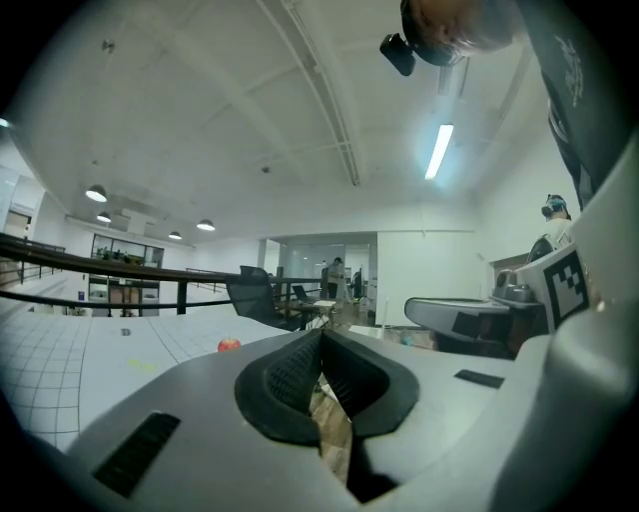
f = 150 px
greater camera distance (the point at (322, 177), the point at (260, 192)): point at (260, 192)
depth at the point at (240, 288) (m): 1.1
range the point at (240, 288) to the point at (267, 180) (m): 3.5
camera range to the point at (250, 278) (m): 1.3
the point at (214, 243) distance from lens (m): 5.0
